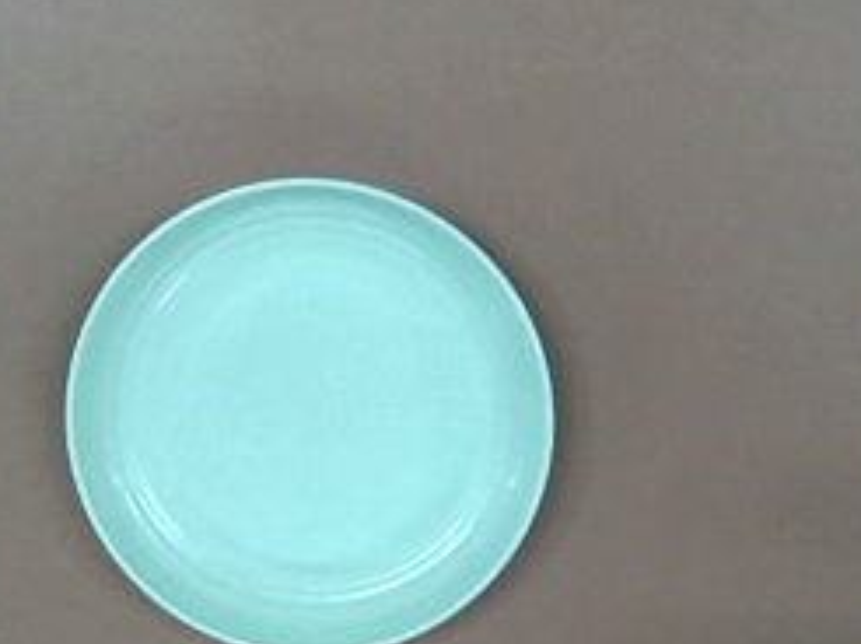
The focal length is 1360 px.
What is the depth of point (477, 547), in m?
0.568
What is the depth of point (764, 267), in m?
0.559
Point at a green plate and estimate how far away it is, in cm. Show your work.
Location: (309, 414)
Edges: (68, 420), (558, 420)
Size in the image = 558 - 68 = 490 px
Physical size ≈ 20.0 cm
Distance from the camera = focal length × physical size / size in the image = 1360 × 20.0 / 490 = 55.5 cm
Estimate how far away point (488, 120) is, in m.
0.553
